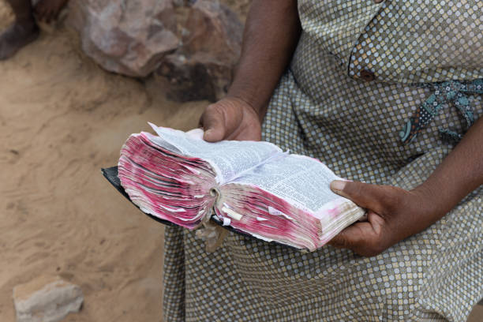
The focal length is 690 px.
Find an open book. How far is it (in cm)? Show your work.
Pixel: (234, 188)
Edge pixels: (121, 162), (360, 216)
Size in pixels = √((360 - 121)² + (216 - 162)²) = 245 px
Actual size ≈ 25.0 cm
Depth = focal length · actual size / size in pixels = 690 · 25.0 / 245 = 70.4 cm
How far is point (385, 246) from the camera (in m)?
0.752
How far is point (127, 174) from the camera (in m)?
0.715
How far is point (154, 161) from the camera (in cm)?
72.0
